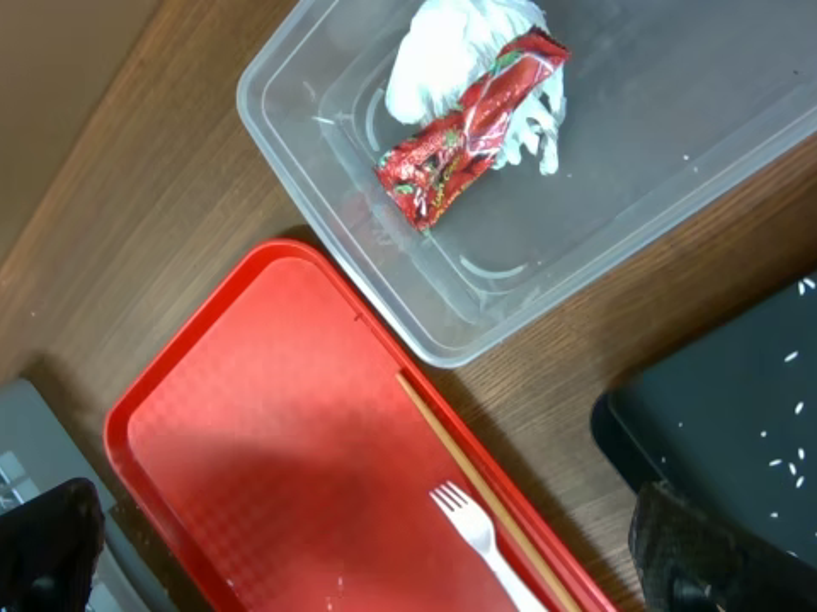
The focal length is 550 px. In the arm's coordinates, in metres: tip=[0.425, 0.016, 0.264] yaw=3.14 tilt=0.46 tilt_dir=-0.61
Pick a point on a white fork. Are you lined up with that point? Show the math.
White fork: at (470, 521)
Spot straight below the gripper: (512, 320)
Gap right in the picture ≈ -0.033 m
Gap up in the picture ≈ -0.161 m
Picture right, in the arm's axes = (cos(yaw), sin(yaw)) = (cos(3.14), sin(3.14)) = (-1.000, 0.002)
Picture up, in the arm's axes = (-sin(yaw), cos(yaw)) = (-0.002, -1.000)
Move = gap right × picture right + gap up × picture up = -0.033 × (-1.000, 0.002) + (-0.161) × (-0.002, -1.000) = (0.033, 0.161) m
New position = tip + move = (0.425, 0.016) + (0.033, 0.161) = (0.458, 0.177) m
Distance to move = √(0.033² + 0.161²) = 0.164 m
Lined up (within 0.02 m)? 0.164 ≥ 0.02, so no
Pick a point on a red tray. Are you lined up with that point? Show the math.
Red tray: at (281, 461)
Spot straight below the gripper: (512, 320)
Gap right in the picture ≈ -0.187 m
Gap up in the picture ≈ -0.149 m
Picture right, in the arm's axes = (cos(yaw), sin(yaw)) = (cos(3.14), sin(3.14)) = (-1.000, 0.002)
Picture up, in the arm's axes = (-sin(yaw), cos(yaw)) = (-0.002, -1.000)
Move = gap right × picture right + gap up × picture up = -0.187 × (-1.000, 0.002) + (-0.149) × (-0.002, -1.000) = (0.187, 0.149) m
New position = tip + move = (0.425, 0.016) + (0.187, 0.149) = (0.612, 0.165) m
Distance to move = √(0.187² + 0.149²) = 0.239 m
Lined up (within 0.02 m)? 0.239 ≥ 0.02, so no
